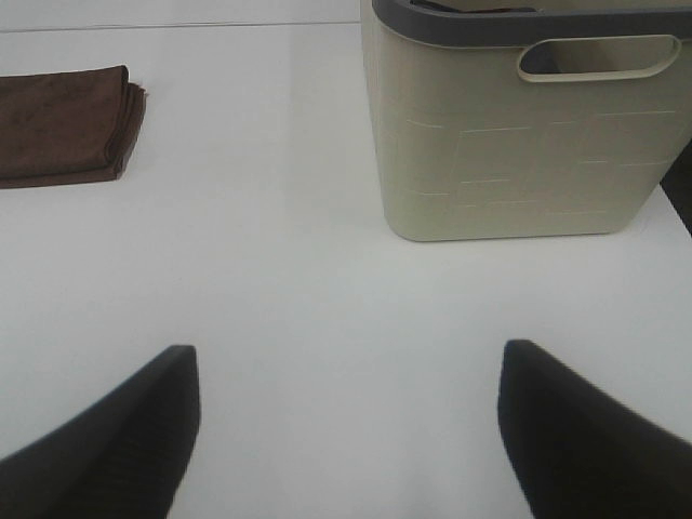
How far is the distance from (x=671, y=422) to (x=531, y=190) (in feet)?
0.610

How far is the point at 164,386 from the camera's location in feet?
0.322

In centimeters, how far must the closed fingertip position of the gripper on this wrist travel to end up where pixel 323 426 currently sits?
26.4

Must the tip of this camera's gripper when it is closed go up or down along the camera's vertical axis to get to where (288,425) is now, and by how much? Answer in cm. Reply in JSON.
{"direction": "down", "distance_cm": 9.3}

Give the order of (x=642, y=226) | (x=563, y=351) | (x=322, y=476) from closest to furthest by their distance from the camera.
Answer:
1. (x=322, y=476)
2. (x=563, y=351)
3. (x=642, y=226)

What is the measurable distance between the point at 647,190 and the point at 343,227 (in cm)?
24.6

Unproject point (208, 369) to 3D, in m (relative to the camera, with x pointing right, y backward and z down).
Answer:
(-0.100, -0.394, 0.093)

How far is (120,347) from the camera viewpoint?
40.5 centimetres

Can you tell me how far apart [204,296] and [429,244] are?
0.636 ft

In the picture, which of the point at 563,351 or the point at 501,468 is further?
the point at 563,351

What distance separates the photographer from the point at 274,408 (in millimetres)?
375

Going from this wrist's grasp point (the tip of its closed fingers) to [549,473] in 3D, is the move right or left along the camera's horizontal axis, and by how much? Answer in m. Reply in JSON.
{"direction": "right", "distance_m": 0.036}

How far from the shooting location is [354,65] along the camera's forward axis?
65.3 cm

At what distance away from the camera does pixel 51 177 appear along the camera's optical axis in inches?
20.37

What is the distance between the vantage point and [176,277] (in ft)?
1.467

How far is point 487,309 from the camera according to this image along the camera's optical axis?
0.427 m

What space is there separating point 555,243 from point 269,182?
26.7cm

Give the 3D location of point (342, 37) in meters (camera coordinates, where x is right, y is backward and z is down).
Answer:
(-0.005, -0.693, -0.260)

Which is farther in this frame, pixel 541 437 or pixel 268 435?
pixel 268 435

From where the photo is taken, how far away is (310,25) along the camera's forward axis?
2.337 ft

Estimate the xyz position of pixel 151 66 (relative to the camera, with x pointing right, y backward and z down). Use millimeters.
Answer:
(-231, -647, -207)

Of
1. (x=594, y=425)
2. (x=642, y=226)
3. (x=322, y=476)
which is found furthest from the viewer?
(x=642, y=226)

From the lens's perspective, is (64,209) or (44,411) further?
(64,209)

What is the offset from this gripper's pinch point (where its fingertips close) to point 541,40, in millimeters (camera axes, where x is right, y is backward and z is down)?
(110, -187, -144)

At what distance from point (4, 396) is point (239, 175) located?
0.262 metres

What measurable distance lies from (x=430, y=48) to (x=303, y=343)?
226 millimetres

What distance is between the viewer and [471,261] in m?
0.459
